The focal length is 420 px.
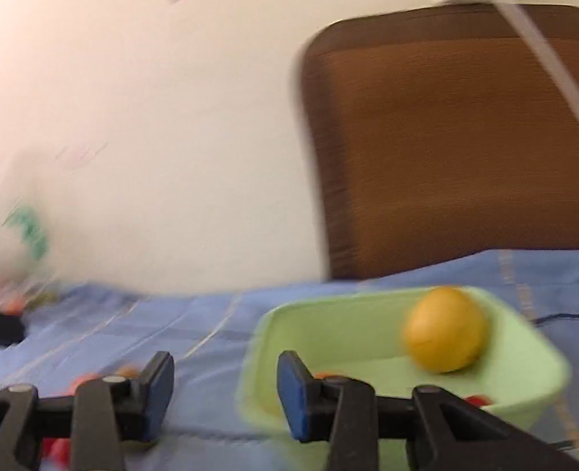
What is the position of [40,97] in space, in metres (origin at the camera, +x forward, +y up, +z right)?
(0.521, 0.211, -0.355)

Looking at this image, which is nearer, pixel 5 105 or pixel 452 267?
pixel 452 267

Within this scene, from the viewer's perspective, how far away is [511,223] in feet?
1.31

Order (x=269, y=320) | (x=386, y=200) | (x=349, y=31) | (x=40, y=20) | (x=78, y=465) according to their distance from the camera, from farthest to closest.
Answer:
(x=40, y=20) > (x=386, y=200) > (x=349, y=31) > (x=269, y=320) > (x=78, y=465)

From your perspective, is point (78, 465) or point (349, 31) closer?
point (78, 465)

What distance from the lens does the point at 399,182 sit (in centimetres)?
41.8

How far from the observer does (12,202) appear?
53.8 centimetres

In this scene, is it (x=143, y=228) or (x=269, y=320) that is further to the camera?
(x=143, y=228)

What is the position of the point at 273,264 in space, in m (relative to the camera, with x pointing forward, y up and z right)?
(0.498, -0.033, -0.018)

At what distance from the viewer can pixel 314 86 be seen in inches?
16.05

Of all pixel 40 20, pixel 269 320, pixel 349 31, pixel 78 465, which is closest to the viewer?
pixel 78 465

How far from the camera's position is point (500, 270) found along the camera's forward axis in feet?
1.30

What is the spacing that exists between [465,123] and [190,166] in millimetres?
314

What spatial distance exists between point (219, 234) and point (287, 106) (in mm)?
172

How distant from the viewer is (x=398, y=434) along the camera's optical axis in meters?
0.09

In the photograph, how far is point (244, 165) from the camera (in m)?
0.48

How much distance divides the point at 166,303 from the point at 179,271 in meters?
0.04

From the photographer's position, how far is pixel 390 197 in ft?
1.39

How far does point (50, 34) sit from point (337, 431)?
632 millimetres

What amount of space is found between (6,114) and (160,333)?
1.460ft

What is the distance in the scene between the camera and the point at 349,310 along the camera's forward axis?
1.076 feet

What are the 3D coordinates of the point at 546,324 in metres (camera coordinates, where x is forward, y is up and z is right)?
(0.316, -0.072, 0.227)

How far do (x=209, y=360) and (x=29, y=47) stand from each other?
1.727 feet
